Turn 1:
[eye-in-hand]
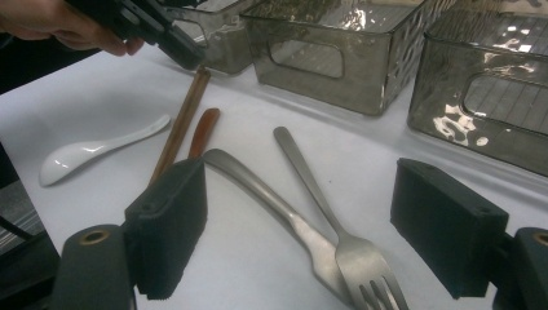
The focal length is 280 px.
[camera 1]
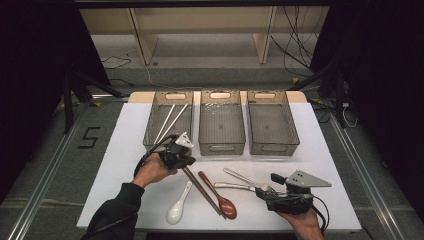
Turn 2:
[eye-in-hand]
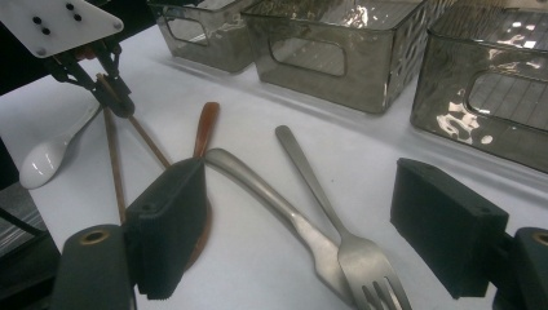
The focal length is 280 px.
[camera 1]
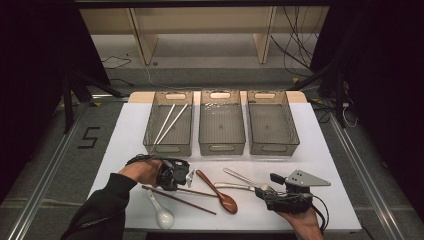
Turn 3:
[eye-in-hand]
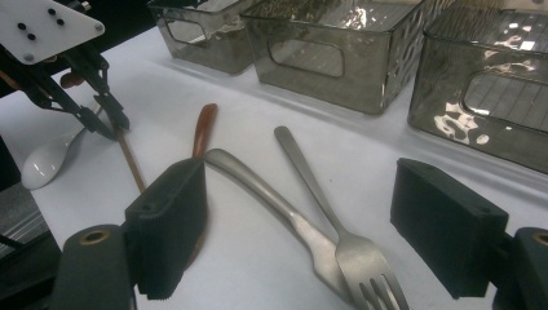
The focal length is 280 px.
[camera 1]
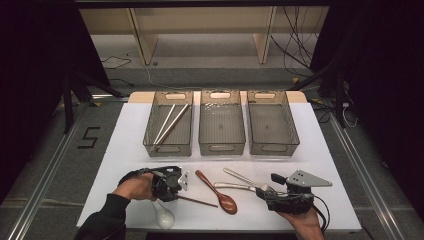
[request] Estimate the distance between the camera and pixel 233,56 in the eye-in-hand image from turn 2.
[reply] 33.1 cm
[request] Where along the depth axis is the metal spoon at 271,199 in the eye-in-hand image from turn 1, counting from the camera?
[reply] 20.3 cm
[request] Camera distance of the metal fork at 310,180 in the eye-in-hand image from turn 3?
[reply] 21.3 cm
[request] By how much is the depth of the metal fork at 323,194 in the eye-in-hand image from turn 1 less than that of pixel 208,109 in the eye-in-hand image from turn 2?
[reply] 8.4 cm
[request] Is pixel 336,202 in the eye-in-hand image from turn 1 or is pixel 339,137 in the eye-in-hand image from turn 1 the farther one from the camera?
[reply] Pixel 339,137 in the eye-in-hand image from turn 1
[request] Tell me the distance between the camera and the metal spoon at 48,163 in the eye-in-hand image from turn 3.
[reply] 28.9 cm
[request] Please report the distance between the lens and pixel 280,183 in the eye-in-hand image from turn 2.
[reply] 21.6 cm
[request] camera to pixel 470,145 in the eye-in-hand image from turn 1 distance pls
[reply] 20.3 cm
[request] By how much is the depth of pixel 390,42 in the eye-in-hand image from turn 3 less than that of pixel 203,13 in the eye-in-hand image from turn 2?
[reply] 10.4 cm
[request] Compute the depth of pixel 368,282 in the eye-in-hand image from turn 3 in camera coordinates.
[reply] 13.7 cm
